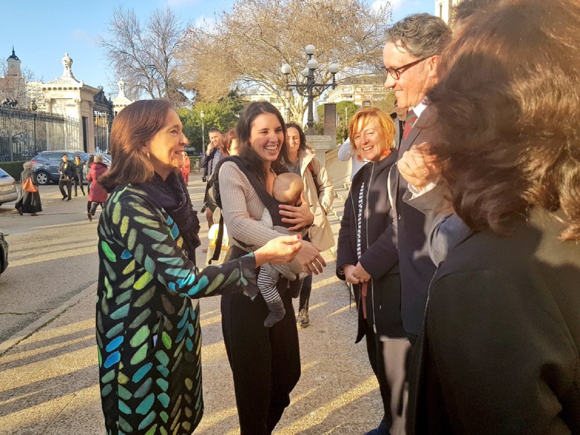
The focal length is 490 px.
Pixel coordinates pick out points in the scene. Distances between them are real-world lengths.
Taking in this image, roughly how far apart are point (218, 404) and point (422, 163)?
2814mm

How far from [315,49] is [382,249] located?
2919 centimetres

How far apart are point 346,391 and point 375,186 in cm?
173

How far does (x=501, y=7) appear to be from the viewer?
36.8 inches

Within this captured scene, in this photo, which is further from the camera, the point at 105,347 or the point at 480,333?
the point at 105,347

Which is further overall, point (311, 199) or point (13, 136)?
point (13, 136)

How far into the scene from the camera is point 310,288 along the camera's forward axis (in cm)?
495

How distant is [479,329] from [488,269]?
0.11 metres

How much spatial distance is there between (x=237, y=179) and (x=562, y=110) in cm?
185

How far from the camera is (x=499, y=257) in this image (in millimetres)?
875

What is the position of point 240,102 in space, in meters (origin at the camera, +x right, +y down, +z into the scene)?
(-4.75, -11.16, 47.34)

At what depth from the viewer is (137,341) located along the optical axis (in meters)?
2.01

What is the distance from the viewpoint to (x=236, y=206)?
250cm

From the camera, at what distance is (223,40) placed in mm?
32000

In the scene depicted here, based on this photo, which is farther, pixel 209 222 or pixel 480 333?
pixel 209 222

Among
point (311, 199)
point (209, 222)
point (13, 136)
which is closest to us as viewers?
point (311, 199)

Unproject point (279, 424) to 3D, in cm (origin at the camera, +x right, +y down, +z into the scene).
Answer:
(-7, 138, 328)

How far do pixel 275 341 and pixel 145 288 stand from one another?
94 centimetres

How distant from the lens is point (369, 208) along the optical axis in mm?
2824

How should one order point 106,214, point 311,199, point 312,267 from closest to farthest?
point 106,214 < point 312,267 < point 311,199

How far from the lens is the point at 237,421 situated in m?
3.29

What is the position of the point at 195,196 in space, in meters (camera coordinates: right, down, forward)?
(-3.70, -0.83, 19.11)

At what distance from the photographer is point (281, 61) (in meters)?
32.0
